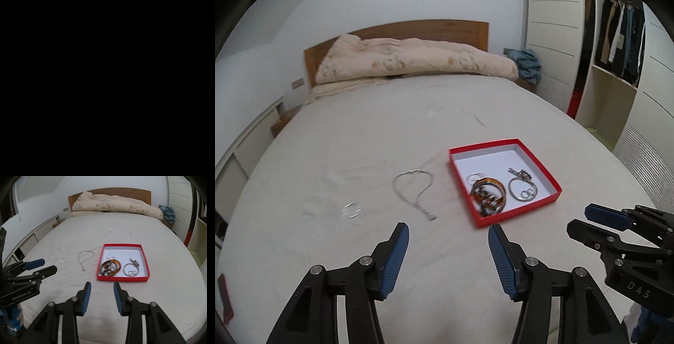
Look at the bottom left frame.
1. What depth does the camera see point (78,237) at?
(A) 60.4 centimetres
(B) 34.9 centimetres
(A)
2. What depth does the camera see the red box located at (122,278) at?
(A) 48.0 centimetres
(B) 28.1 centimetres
(B)
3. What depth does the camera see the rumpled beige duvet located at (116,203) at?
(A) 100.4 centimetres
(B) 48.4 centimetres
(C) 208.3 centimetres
(A)
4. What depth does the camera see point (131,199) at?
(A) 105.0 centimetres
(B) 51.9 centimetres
(A)
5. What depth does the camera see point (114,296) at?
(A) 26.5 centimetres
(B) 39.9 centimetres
(A)
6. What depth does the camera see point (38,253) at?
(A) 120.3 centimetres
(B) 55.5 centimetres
(B)
